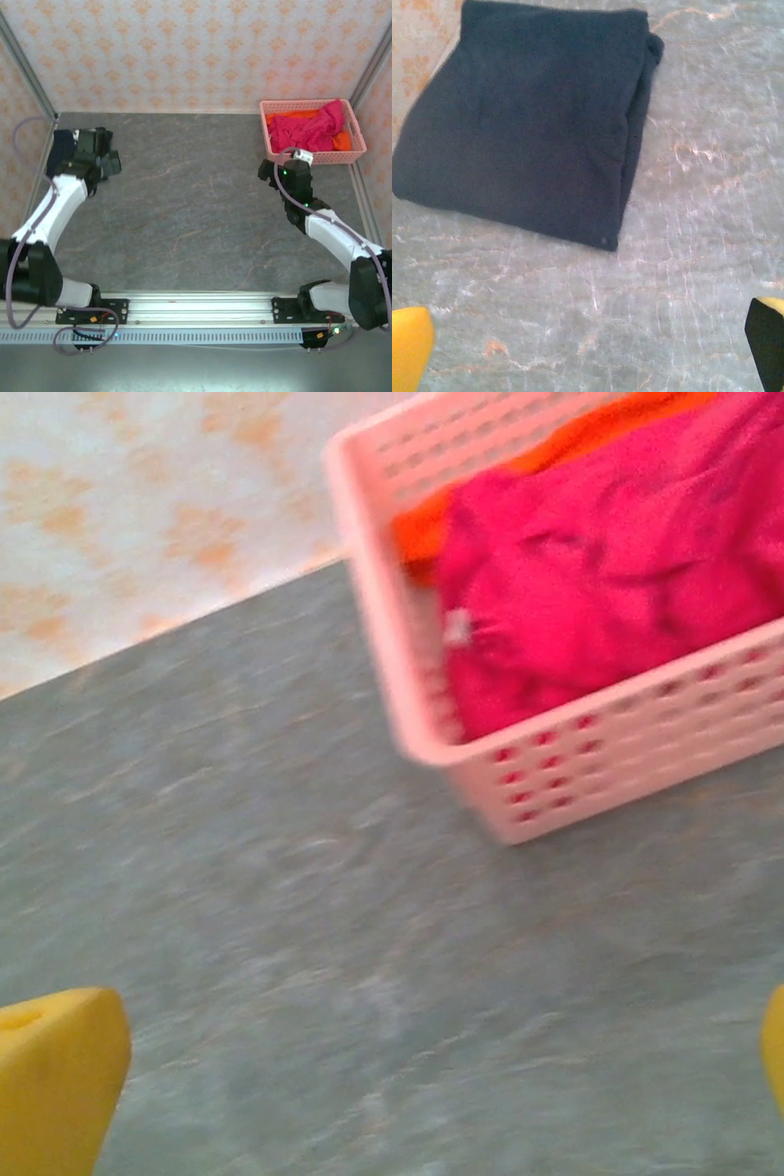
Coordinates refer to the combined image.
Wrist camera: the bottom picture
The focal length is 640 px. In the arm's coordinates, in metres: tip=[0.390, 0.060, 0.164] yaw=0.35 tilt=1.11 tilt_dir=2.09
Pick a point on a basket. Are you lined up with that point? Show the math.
Basket: at (696, 719)
Spot straight below the gripper: (592, 1138)
Offset right in the image ≈ 0.060 m
Offset up in the image ≈ 0.121 m
Image right, in the arm's axes = (cos(yaw), sin(yaw)) = (cos(0.35), sin(0.35)) = (0.939, 0.343)
Image up, in the arm's axes = (-sin(yaw), cos(yaw)) = (-0.343, 0.939)
Move = offset right * image right + offset up * image up = 0.060 * (0.939, 0.343) + 0.121 * (-0.343, 0.939) = (0.015, 0.134) m
Target = tip + move = (0.390, 0.060) + (0.015, 0.134) = (0.405, 0.194) m
Length of the move = sqrt(0.015^2 + 0.134^2) = 0.135 m
Lined up (within 0.02 m)? 0.135 >= 0.02, so no
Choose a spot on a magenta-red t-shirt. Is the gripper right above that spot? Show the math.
Magenta-red t-shirt: at (647, 555)
Spot straight below the gripper: (592, 1138)
Offset right in the image ≈ 0.060 m
Offset up in the image ≈ 0.204 m
Image right, in the arm's axes = (cos(yaw), sin(yaw)) = (cos(0.35), sin(0.35)) = (0.939, 0.343)
Image up, in the arm's axes = (-sin(yaw), cos(yaw)) = (-0.343, 0.939)
Move = offset right * image right + offset up * image up = 0.060 * (0.939, 0.343) + 0.204 * (-0.343, 0.939) = (-0.014, 0.212) m
Target = tip + move = (0.390, 0.060) + (-0.014, 0.212) = (0.376, 0.272) m
Length of the move = sqrt((-0.014)^2 + 0.212^2) = 0.212 m
Lined up (within 0.02 m)? 0.212 >= 0.02, so no
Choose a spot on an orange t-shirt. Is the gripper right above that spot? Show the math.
Orange t-shirt: at (565, 449)
Spot straight below the gripper: (592, 1138)
Offset right in the image ≈ 0.039 m, after correcting for the viewing angle (in raw pixels, the point is left of the landing spot)
Offset up in the image ≈ 0.341 m
Image right, in the arm's axes = (cos(yaw), sin(yaw)) = (cos(0.35), sin(0.35)) = (0.939, 0.343)
Image up, in the arm's axes = (-sin(yaw), cos(yaw)) = (-0.343, 0.939)
Move = offset right * image right + offset up * image up = 0.039 * (0.939, 0.343) + 0.341 * (-0.343, 0.939) = (-0.080, 0.334) m
Target = tip + move = (0.390, 0.060) + (-0.080, 0.334) = (0.310, 0.394) m
Length of the move = sqrt((-0.080)^2 + 0.334^2) = 0.343 m
Lined up (within 0.02 m)? 0.343 >= 0.02, so no
